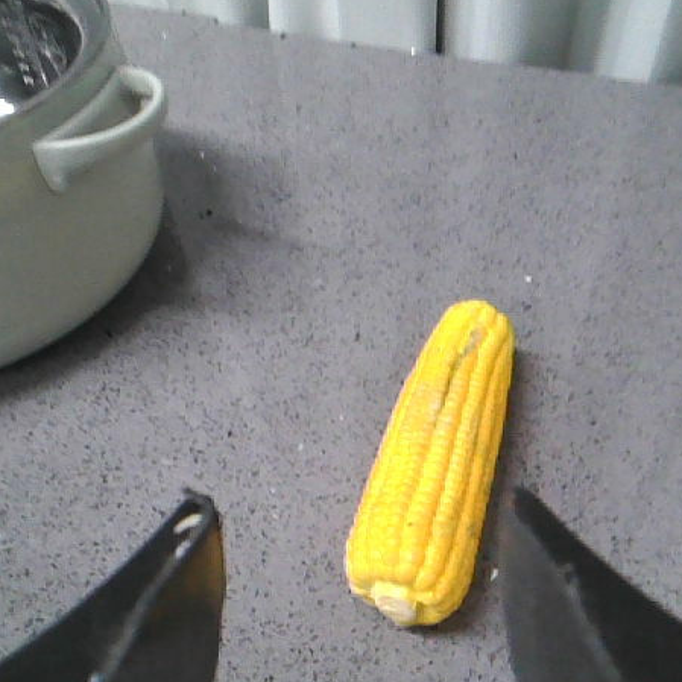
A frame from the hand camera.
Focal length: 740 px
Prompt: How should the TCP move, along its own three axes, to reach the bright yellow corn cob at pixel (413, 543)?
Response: Move 2.2 cm right, 9.0 cm down and 12.5 cm forward.

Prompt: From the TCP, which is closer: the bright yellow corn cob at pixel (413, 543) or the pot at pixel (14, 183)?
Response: I'd say the bright yellow corn cob.

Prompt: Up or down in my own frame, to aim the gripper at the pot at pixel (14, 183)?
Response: For pointing at the pot at pixel (14, 183), the required vertical shift in the gripper's own frame is up.

